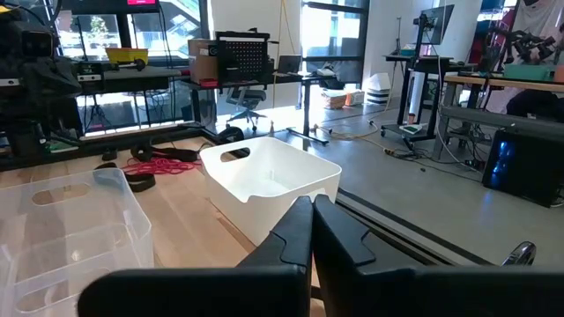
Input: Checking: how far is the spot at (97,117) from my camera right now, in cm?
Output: 313.5cm
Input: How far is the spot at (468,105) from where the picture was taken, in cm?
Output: 309.3cm
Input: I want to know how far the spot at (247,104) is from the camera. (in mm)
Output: 4033mm
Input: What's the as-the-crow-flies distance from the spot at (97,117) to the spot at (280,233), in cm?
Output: 374.8cm
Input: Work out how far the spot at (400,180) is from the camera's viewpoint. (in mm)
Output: 2570mm
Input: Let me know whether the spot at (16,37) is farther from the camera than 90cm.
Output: No
